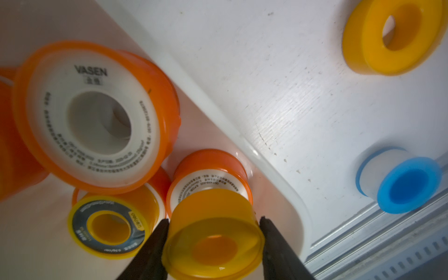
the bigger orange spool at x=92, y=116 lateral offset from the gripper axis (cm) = left by 7.3
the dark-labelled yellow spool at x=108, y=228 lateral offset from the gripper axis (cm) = left by 8.3
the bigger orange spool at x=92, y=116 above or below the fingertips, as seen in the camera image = above
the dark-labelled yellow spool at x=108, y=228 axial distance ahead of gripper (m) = 0.012
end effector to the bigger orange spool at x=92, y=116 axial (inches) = 0.9
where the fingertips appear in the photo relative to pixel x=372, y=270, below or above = above
